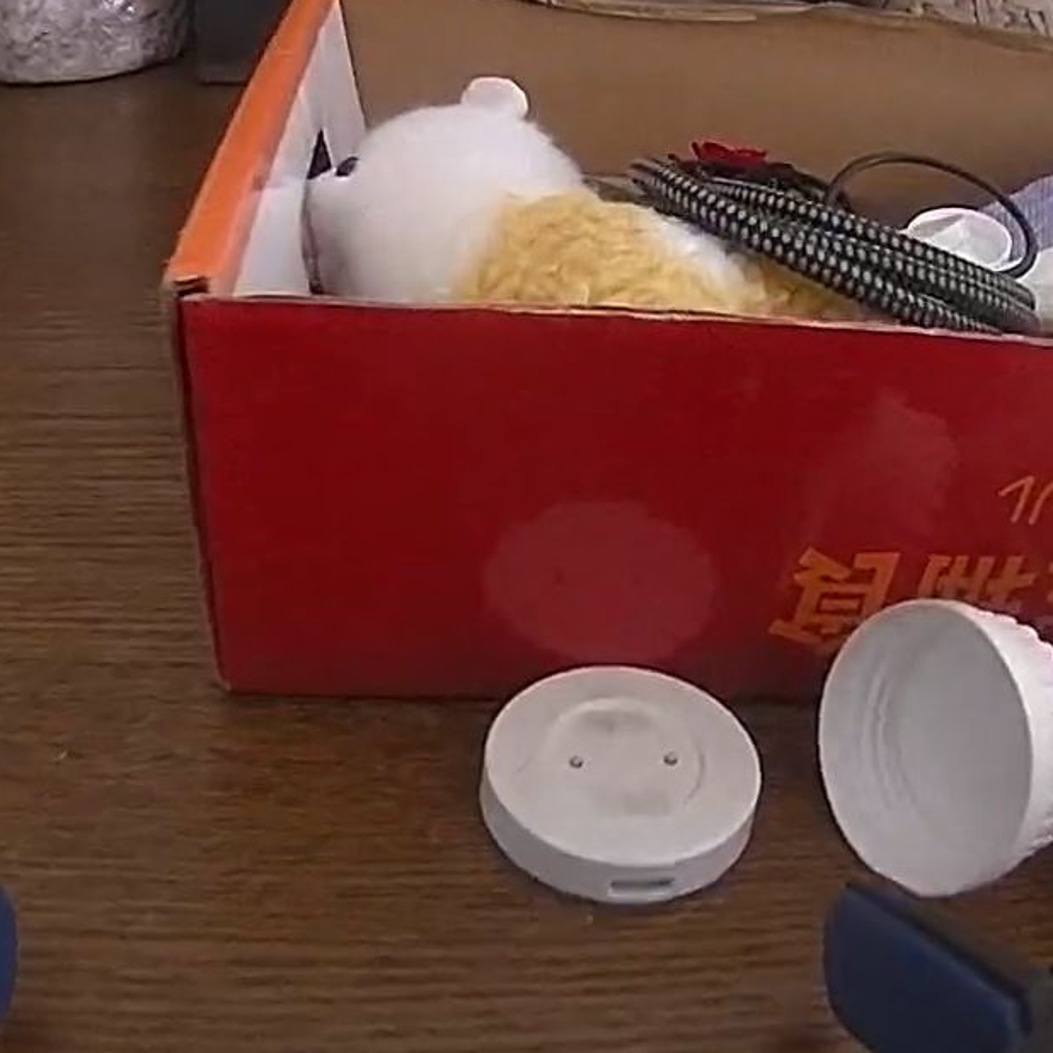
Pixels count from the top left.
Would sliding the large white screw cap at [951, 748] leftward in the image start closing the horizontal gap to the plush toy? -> yes
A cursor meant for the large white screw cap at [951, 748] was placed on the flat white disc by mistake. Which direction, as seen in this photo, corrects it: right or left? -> right
